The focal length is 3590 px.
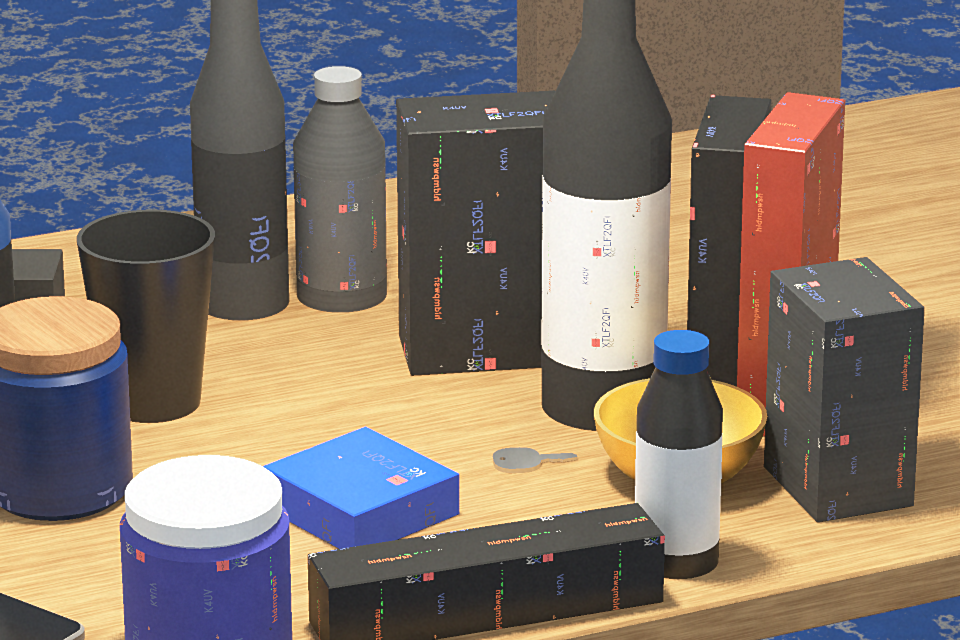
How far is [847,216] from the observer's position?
96.88 inches

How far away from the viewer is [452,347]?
7.291ft

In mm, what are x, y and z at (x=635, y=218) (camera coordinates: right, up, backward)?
(91, 59, -2102)

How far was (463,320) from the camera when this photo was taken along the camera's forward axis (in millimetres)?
2216

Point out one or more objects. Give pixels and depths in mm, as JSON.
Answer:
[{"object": "bottle", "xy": [340, 199], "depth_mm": 2282}]

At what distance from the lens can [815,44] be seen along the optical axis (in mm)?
4354

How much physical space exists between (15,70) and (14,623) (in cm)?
352.2

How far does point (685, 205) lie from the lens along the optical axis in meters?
2.479

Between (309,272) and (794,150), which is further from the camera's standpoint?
(309,272)

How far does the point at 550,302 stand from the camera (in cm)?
214.2

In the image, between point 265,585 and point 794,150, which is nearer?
point 265,585

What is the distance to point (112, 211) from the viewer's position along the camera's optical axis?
4873mm

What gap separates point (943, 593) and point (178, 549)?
1.490ft

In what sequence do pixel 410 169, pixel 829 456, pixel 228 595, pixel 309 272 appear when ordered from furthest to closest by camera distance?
1. pixel 309 272
2. pixel 410 169
3. pixel 829 456
4. pixel 228 595

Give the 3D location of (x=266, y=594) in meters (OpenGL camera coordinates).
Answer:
(-0.111, -0.143, -1.865)

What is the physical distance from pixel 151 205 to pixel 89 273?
2.772m

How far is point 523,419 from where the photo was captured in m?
2.171

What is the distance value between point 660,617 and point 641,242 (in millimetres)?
263
